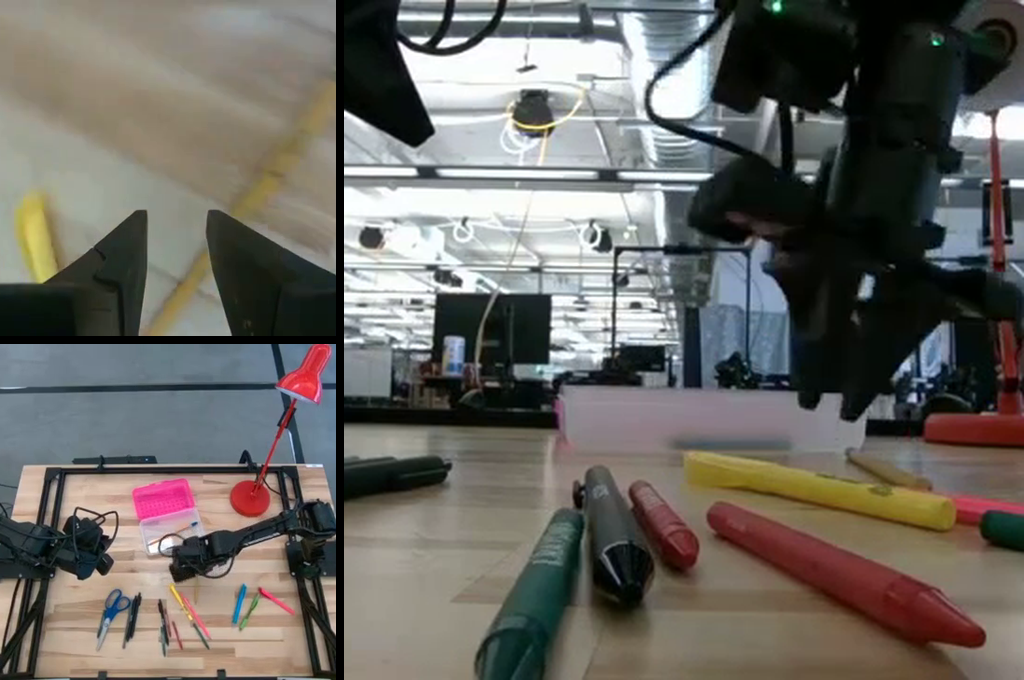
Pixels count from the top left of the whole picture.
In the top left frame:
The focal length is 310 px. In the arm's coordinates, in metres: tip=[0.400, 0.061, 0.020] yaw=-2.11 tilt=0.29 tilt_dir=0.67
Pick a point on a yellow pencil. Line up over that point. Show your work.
Yellow pencil: at (281, 167)
Going straight down, the gripper lands at: (191, 193)
Gap right in the image ≈ 0.037 m
Gap up in the image ≈ 0.014 m
Image right, in the arm's axes = (cos(yaw), sin(yaw)) = (cos(-2.11), sin(-2.11)) = (-0.513, -0.858)
Image up, in the arm's axes = (-sin(yaw), cos(yaw)) = (0.858, -0.513)
Move = gap right · image right + gap up · image up = 0.037 · (-0.513, -0.858) + 0.014 · (0.858, -0.513) = (-0.007, -0.039) m
Goal = tip + move = (0.400, 0.061) + (-0.007, -0.039) = (0.393, 0.022) m
Length of the move = √((-0.007)² + (-0.039)²) = 0.040 m
Lined up before the move (within 0.02 m)? 0.040 ≥ 0.02, so no
